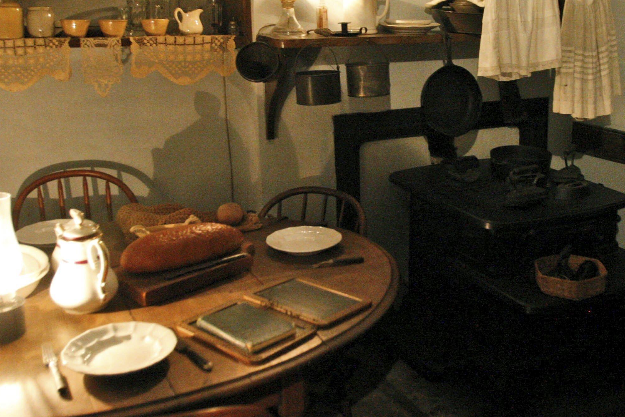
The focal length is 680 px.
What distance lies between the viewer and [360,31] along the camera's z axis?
276 centimetres

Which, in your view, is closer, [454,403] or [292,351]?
[292,351]

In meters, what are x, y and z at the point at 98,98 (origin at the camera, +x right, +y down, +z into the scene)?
(-0.85, -0.45, 2.84)

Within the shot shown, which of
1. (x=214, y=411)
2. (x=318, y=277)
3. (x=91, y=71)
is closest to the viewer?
(x=214, y=411)

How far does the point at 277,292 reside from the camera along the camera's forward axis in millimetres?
1944

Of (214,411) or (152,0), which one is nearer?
(214,411)

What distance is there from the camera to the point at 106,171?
294cm

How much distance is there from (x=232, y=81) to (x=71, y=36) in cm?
68

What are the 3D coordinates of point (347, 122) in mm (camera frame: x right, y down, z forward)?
(161, -393, 3034)

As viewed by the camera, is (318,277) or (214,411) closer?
(214,411)

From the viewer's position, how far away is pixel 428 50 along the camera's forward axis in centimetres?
314

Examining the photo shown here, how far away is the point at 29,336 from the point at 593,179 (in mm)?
2792

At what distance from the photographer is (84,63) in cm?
260

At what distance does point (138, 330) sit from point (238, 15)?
1.51m

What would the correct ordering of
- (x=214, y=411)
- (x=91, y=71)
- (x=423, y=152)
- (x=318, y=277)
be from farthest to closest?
(x=423, y=152)
(x=91, y=71)
(x=318, y=277)
(x=214, y=411)

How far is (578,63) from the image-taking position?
2860 millimetres

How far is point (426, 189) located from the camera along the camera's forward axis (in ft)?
9.19

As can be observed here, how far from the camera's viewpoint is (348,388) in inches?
112

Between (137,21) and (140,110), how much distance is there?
0.38 metres

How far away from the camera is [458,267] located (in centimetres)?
272

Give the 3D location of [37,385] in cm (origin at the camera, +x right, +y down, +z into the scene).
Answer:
(-58, 37, 159)

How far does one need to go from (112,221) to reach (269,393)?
123cm

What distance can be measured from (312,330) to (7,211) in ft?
2.79
